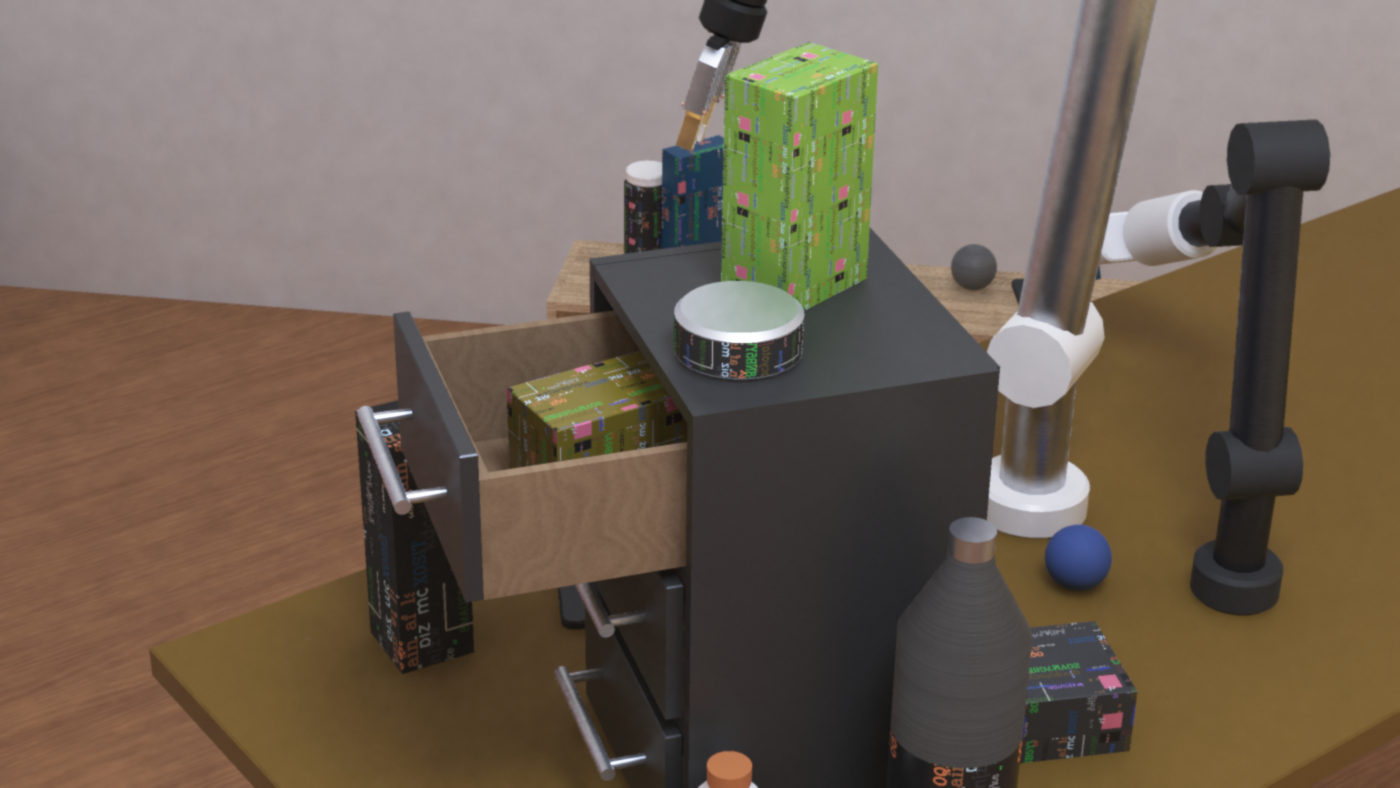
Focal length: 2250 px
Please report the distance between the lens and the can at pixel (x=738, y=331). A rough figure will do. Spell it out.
one hundred forty-four centimetres
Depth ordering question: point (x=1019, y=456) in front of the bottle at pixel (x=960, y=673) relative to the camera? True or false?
false
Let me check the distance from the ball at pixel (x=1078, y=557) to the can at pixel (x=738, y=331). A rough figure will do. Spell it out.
fifty-seven centimetres
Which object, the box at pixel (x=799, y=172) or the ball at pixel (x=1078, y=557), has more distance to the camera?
the ball
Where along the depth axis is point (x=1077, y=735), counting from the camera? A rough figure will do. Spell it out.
one hundred seventy-two centimetres
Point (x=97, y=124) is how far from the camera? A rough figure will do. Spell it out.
four hundred twenty-seven centimetres
